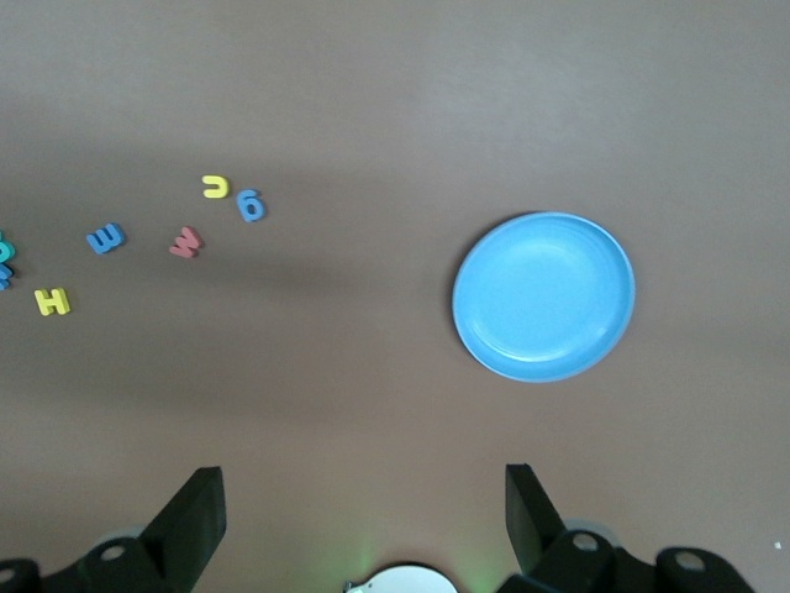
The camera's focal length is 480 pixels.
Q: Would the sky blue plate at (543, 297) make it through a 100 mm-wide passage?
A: No
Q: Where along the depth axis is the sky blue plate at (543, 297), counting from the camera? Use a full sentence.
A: Relative to the camera, the sky blue plate at (543, 297) sits at a depth of 54.2 cm.
